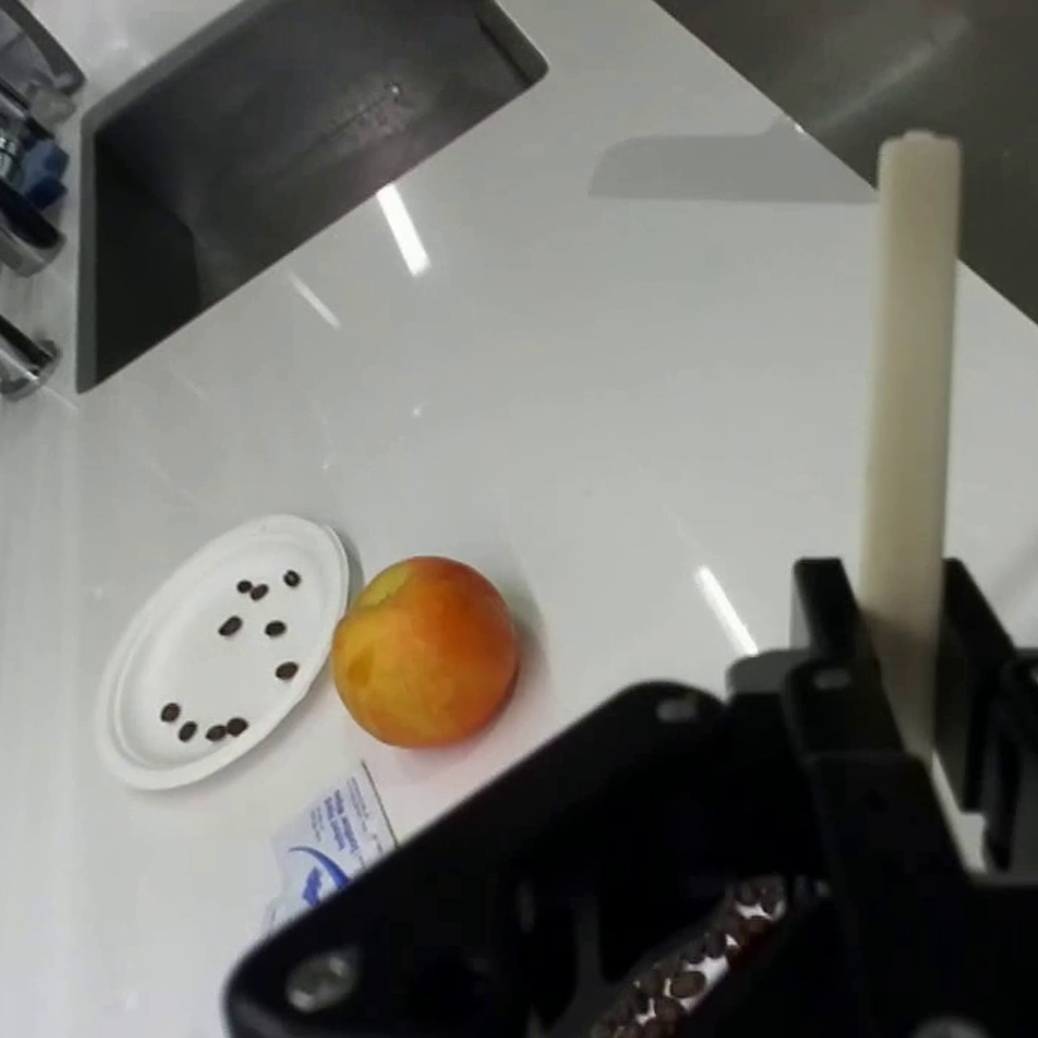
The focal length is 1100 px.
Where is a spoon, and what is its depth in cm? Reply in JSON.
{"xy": [912, 397], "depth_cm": 15.2}
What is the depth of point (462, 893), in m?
0.093
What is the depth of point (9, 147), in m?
1.055
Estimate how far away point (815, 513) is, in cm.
45.3
